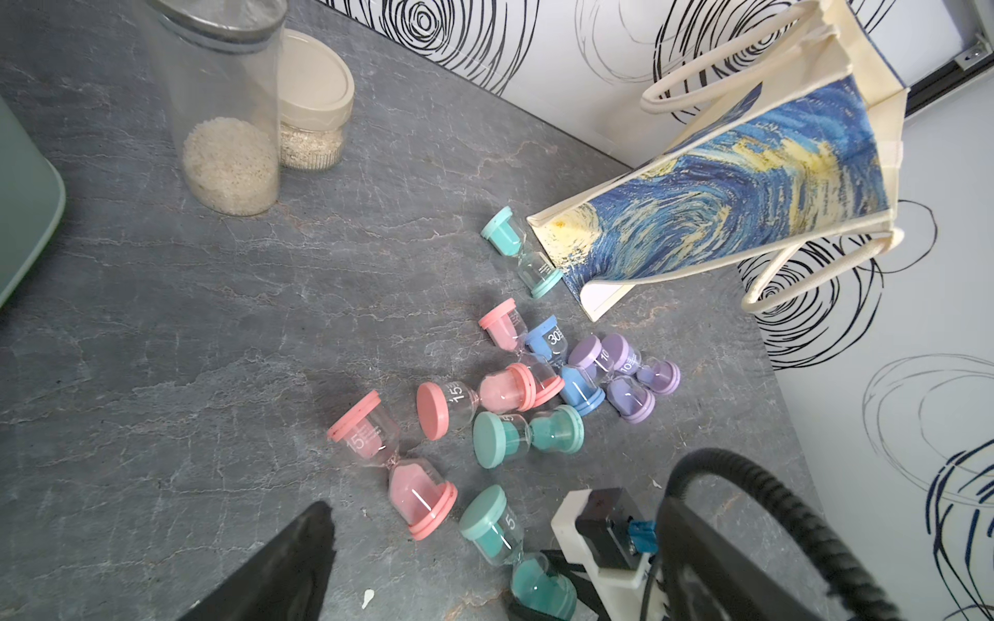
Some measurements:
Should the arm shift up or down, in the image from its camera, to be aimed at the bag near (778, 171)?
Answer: up
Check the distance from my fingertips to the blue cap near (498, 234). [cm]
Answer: 33.1
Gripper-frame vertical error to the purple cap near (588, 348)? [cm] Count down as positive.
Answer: 12.3
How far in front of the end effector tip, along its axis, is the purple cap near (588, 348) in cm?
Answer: 27.4
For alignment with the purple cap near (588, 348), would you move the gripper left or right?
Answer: right
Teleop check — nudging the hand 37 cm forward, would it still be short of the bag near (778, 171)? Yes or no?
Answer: no
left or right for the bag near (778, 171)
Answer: right
